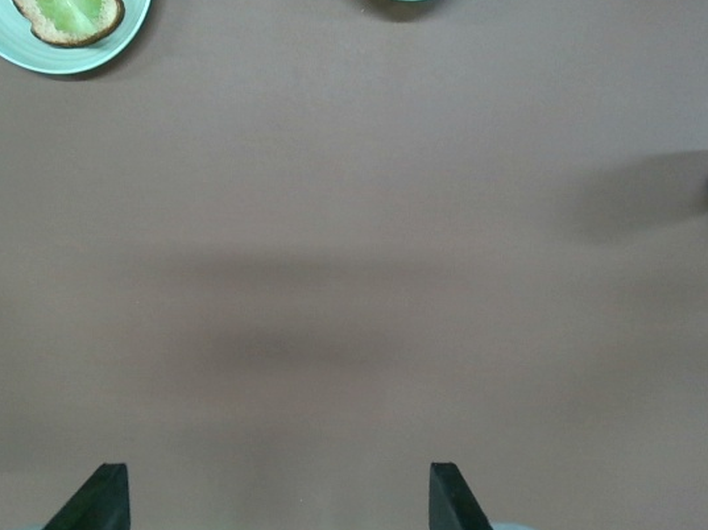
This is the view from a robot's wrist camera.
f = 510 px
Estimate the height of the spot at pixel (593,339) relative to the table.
about 0.0 inches
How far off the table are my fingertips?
about 16.1 inches
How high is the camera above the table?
about 21.7 inches
